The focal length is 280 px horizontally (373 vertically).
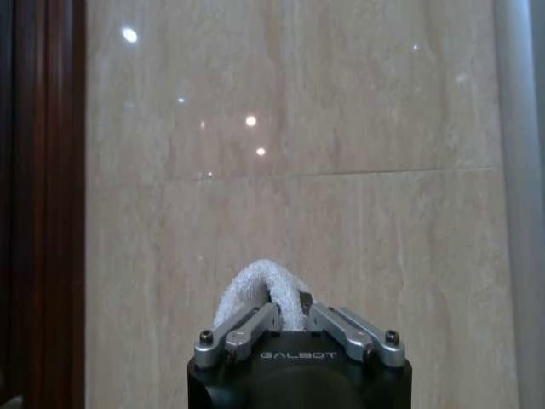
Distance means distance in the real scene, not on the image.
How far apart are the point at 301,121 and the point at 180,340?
0.801 ft

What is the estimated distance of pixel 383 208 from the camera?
33.2cm

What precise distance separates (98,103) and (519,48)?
0.518m

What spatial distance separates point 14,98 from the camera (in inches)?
13.19

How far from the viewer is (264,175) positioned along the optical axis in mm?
337

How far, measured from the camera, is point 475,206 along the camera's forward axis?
0.331 m

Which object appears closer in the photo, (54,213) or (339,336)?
(339,336)

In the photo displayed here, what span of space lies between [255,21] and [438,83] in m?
0.237

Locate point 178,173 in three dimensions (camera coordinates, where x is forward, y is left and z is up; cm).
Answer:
(33.9, 12.1, 3.3)

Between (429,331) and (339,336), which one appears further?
(429,331)

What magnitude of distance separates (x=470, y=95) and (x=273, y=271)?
0.316 metres

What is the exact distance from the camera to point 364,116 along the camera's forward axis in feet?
1.117

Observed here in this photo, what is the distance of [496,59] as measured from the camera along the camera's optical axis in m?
0.344

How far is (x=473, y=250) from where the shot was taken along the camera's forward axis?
1.072ft

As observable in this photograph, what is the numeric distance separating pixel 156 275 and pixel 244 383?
256 mm

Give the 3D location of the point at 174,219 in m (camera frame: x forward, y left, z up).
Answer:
(0.334, 0.123, -0.009)

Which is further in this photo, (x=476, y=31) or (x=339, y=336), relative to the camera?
(x=476, y=31)

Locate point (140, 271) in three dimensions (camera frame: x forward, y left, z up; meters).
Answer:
(0.330, 0.164, -0.056)

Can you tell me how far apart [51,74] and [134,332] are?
10.12 inches

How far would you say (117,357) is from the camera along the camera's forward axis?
12.73 inches

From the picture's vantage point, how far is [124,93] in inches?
13.69
